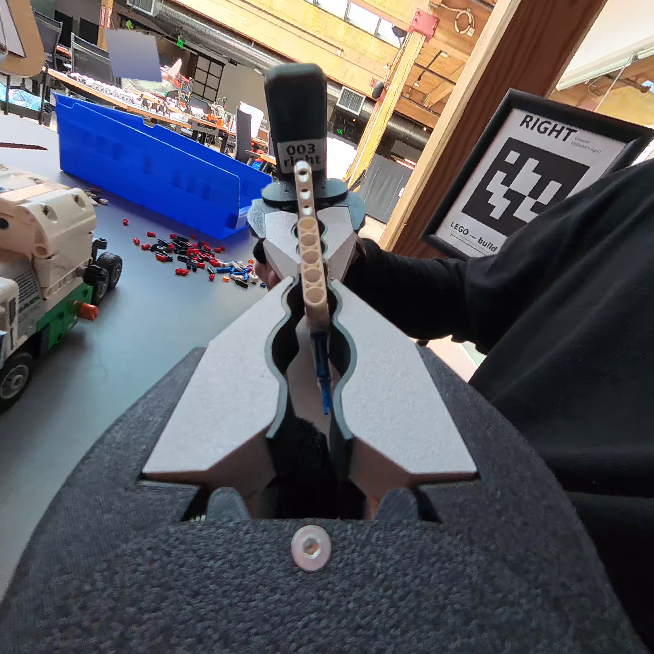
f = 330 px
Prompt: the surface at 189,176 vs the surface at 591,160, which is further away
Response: The surface at 591,160

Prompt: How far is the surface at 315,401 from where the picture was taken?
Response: 27.6 cm

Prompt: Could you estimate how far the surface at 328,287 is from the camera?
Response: 12.5 cm

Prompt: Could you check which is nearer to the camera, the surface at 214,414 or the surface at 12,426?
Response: The surface at 214,414

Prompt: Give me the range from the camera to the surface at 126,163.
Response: 47.3 cm

